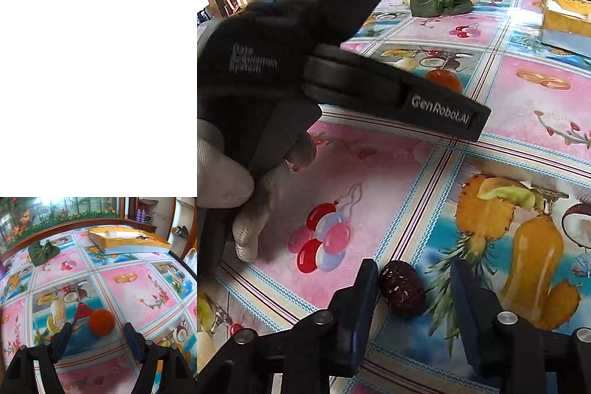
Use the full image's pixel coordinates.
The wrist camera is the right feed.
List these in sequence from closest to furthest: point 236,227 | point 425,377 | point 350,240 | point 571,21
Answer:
point 425,377, point 236,227, point 350,240, point 571,21

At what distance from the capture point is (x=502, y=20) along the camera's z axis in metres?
0.30

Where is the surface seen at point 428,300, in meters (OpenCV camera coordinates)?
(0.016, 0.050, 0.120)

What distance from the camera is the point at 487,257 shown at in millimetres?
127

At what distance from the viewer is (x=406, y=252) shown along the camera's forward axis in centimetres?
13.7

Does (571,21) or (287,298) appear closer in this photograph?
(287,298)

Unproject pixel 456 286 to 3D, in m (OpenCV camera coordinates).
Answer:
(0.025, 0.037, 0.103)

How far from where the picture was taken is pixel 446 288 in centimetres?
12.2

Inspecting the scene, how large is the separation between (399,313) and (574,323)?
87mm

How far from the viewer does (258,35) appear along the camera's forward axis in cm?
5.8

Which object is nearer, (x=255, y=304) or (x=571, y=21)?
(x=255, y=304)

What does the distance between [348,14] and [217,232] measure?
11.4cm

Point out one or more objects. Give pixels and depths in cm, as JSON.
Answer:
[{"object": "dark red date", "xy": [401, 289], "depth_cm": 11.4}]

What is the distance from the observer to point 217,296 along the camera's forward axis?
0.14m

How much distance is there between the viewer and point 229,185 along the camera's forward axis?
9.4 cm

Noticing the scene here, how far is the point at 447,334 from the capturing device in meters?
0.11

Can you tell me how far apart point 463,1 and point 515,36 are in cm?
15.8
